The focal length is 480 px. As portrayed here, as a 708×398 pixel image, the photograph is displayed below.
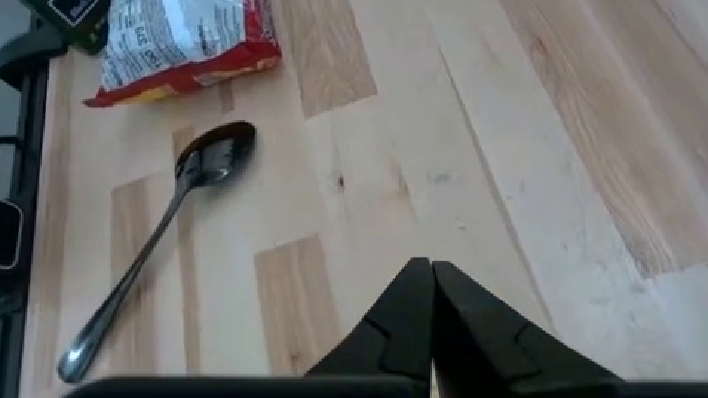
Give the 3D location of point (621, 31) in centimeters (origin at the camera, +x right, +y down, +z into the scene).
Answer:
(14.9, -9.3, 25.6)

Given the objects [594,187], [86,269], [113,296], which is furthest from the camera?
[86,269]

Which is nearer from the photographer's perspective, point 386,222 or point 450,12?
point 386,222

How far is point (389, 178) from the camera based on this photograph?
0.849ft

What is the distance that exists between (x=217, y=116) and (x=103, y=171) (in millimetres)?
82

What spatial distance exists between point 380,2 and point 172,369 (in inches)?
9.81

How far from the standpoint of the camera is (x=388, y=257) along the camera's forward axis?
0.790 ft

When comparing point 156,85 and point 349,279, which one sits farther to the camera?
point 156,85

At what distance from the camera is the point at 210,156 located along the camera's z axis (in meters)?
0.284

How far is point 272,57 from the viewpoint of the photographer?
301mm

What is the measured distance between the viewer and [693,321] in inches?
7.53

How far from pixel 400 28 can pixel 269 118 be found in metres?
0.098

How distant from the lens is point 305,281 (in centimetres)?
24.8

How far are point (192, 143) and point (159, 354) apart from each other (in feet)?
0.393

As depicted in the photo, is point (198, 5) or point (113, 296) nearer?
point (113, 296)

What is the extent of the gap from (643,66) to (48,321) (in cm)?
35.6

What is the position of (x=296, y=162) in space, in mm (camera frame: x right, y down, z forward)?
(-33, -21, 280)

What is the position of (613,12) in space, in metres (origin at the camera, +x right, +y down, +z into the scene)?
(0.148, -0.106, 0.263)

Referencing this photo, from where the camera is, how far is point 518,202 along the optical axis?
0.233m

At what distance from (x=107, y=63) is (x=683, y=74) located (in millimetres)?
322

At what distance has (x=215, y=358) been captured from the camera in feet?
0.801

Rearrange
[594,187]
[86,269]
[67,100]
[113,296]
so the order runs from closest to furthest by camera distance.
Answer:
[594,187]
[113,296]
[86,269]
[67,100]

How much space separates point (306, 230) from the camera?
0.260 meters
